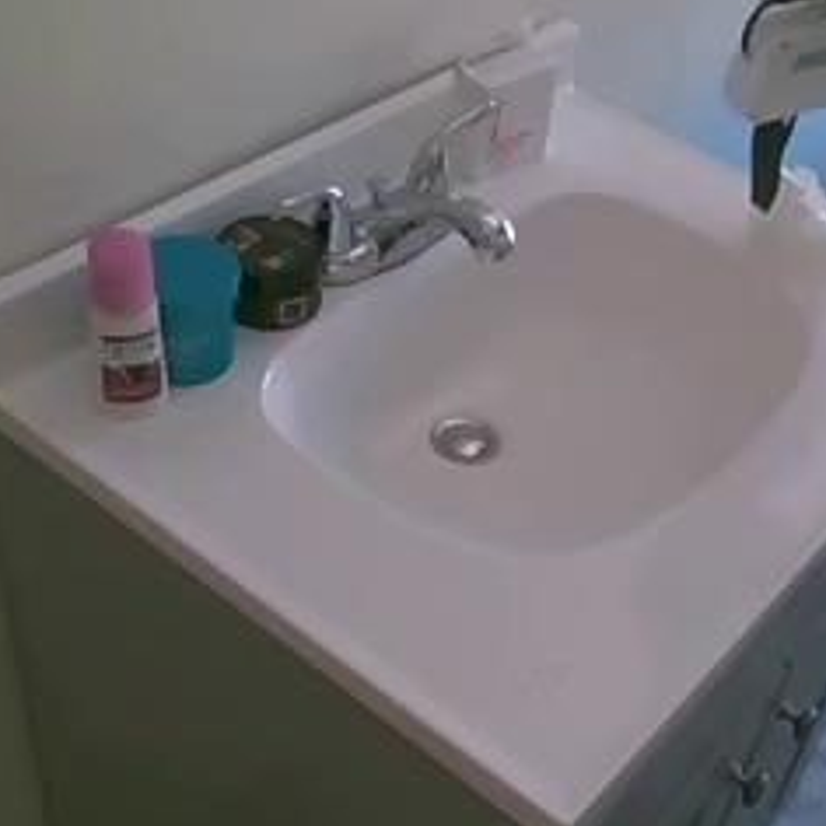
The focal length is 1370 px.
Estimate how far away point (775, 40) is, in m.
0.928
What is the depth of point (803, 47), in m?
0.942
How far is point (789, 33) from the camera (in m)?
0.928
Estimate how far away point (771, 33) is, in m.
0.930
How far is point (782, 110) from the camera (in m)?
0.978
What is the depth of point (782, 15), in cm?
93.2
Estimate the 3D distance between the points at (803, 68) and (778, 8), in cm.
5.3
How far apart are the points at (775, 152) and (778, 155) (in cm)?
0.6
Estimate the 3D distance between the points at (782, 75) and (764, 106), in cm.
2.5
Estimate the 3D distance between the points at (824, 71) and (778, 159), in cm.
7.9
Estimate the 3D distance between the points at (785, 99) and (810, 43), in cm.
4.4
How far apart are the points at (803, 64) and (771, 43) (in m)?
0.041
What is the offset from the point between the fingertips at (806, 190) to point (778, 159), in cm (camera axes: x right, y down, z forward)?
-3.4, -1.2, -6.2
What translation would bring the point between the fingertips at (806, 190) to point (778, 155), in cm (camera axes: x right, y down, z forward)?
-3.5, -1.4, -6.5
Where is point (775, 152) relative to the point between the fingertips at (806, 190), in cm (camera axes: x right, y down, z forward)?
-3.8, -1.6, -7.0
